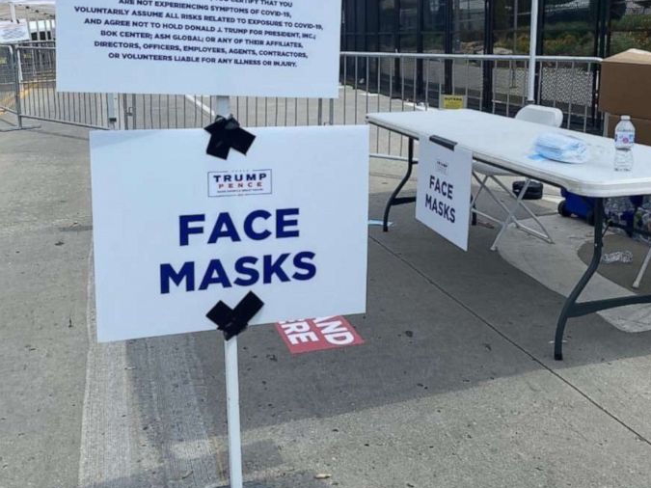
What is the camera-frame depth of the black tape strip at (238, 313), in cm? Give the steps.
Edge pixels: (254, 293), (217, 330)
Physical span across the line of sight ~ 16.4 cm
Span in pixels = sqrt((254 - 217)**2 + (330 - 293)**2) = 52 px
Focal length ~ 670 px
Depth = focal length * physical span / span in pixels = 670 * 16.4 / 52 = 211.3 cm
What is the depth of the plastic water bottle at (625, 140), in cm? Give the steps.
Edge pixels: (625, 115), (624, 171)
Physical span across the line of sight ~ 29.4 cm
Span in pixels = sqrt((625 - 624)**2 + (171 - 115)**2) = 56 px
Depth = focal length * physical span / span in pixels = 670 * 29.4 / 56 = 351.8 cm
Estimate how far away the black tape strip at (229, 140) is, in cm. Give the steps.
Edge pixels: (208, 137), (255, 137)
Physical span across the line of sight ~ 14.1 cm
Span in pixels = 255 - 208 = 47 px
Depth = focal length * physical span / span in pixels = 670 * 14.1 / 47 = 201.0 cm
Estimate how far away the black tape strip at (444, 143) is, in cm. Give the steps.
Edge pixels: (429, 136), (456, 147)
Physical span across the line of sight ~ 17.5 cm
Span in pixels = sqrt((456 - 429)**2 + (147 - 136)**2) = 29 px
Depth = focal length * physical span / span in pixels = 670 * 17.5 / 29 = 404.3 cm
